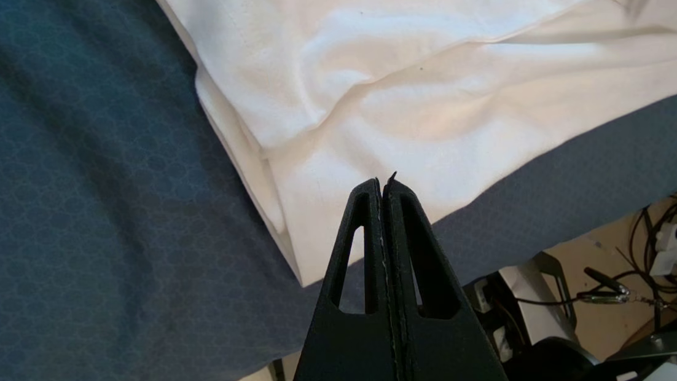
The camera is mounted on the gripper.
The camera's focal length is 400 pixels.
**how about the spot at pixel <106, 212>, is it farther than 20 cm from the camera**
no

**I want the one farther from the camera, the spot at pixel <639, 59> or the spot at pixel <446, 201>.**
spot at pixel <639, 59>

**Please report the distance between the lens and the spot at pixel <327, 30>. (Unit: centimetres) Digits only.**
17.1

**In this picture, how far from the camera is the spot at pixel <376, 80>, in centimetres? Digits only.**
17.8

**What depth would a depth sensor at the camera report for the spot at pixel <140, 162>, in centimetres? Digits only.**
16.1

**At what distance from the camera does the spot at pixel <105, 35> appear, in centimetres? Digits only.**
15.8

